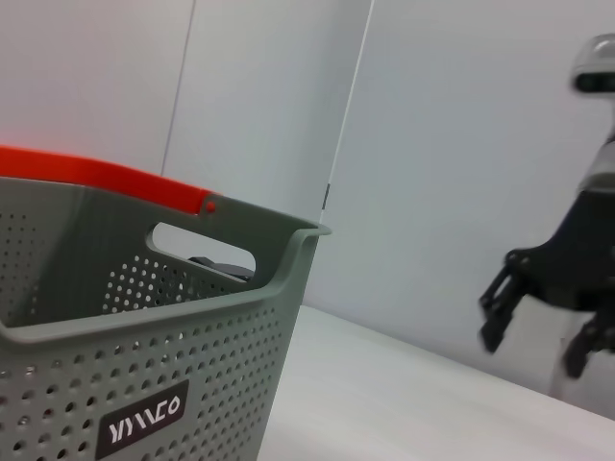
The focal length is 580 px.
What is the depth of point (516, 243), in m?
0.857
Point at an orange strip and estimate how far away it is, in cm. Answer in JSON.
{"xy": [26, 163], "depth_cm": 47.3}
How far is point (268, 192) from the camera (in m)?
0.814
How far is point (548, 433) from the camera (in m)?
0.668
